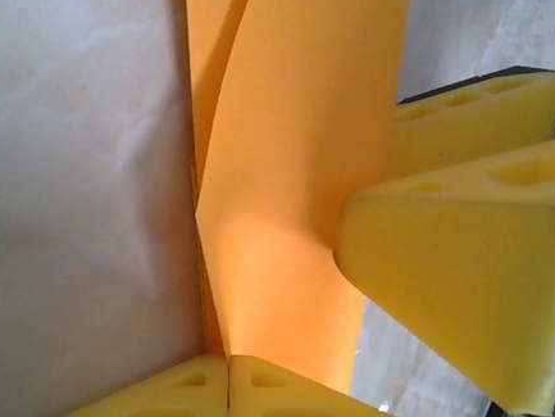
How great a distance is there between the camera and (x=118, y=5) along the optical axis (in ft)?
0.215

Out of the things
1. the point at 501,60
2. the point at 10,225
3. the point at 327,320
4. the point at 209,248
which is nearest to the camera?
the point at 10,225

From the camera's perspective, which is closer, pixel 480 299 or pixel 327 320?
pixel 480 299

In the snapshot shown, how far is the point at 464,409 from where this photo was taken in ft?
1.087

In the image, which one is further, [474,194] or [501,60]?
[501,60]

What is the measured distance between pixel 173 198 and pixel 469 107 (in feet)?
0.243

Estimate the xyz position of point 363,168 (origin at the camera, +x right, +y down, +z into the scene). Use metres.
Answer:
(0.017, -0.008, 0.103)

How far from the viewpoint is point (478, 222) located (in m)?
0.074

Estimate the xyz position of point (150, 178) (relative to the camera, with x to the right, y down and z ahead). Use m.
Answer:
(-0.020, -0.005, 0.076)

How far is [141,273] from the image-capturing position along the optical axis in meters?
0.078

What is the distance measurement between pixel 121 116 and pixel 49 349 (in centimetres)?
3.4

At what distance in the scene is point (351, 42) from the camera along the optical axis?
0.095 m

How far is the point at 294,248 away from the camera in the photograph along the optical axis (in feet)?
0.316

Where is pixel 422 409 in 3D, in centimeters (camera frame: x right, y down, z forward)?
(6.6, 9.3, 24.2)

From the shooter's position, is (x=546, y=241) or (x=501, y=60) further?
(x=501, y=60)

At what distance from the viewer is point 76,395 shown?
0.071 meters

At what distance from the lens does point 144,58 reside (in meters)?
0.071

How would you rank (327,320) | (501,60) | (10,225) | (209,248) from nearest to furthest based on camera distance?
(10,225) < (209,248) < (327,320) < (501,60)

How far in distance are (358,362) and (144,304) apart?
3.98 inches

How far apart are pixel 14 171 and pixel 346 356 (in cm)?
8.5

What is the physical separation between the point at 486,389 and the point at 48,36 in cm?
7.8

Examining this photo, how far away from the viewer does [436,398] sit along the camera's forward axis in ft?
0.861
